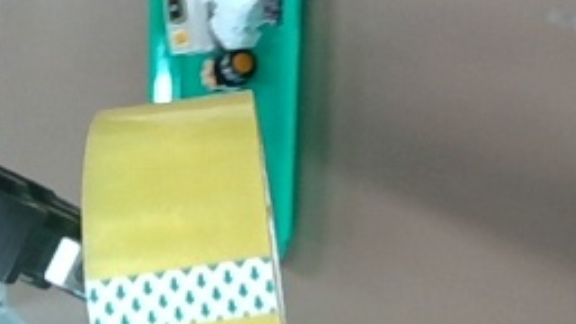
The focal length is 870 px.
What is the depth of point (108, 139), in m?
0.260
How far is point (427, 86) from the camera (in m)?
0.757
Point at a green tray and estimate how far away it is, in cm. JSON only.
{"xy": [173, 74], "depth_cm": 103.4}
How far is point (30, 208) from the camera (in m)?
0.314
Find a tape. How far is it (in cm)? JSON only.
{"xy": [179, 237], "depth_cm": 24.0}
